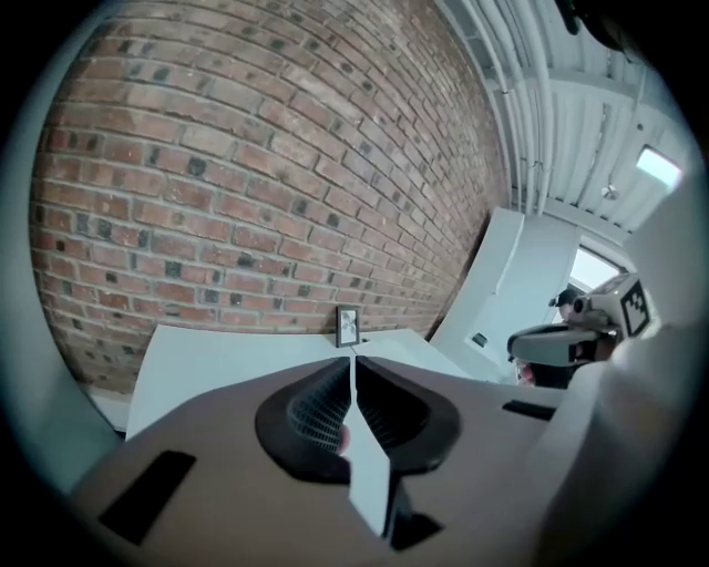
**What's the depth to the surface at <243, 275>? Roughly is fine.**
Estimated at 0.39 m.

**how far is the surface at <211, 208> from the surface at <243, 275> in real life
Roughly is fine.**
roughly 0.18 m

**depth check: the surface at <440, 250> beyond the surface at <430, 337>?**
no

